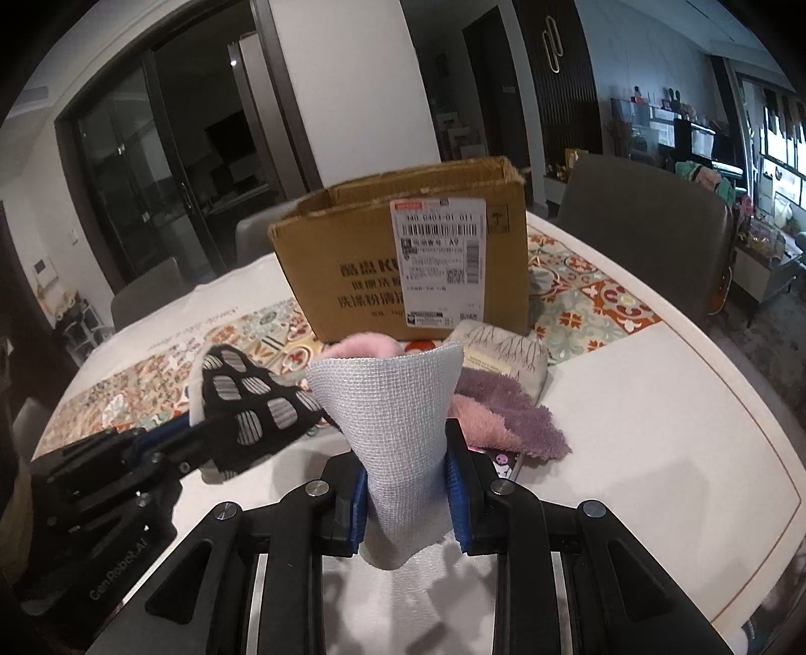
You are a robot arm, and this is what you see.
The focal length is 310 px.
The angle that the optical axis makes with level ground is 36 degrees.
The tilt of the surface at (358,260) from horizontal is 90 degrees.
